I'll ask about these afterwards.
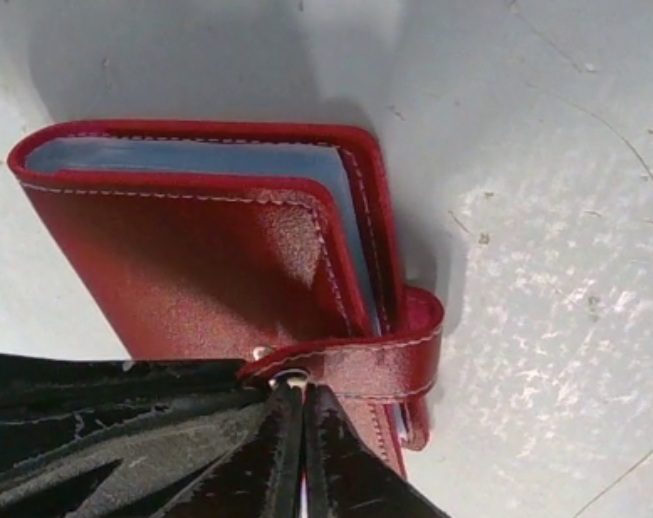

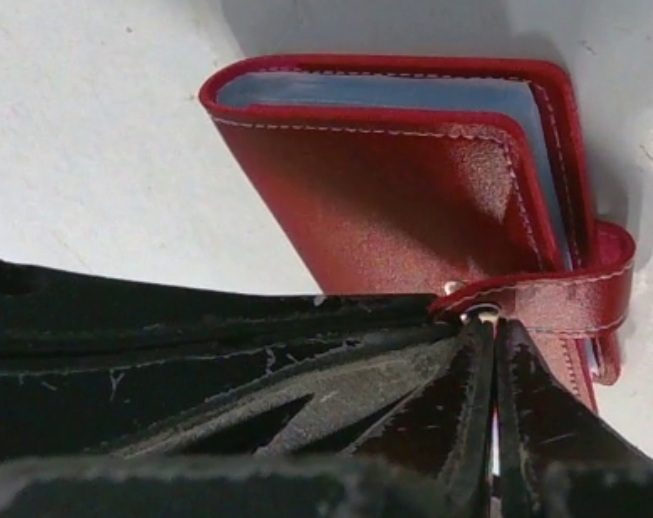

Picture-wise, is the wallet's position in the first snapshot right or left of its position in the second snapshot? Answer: left
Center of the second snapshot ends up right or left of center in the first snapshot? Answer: left
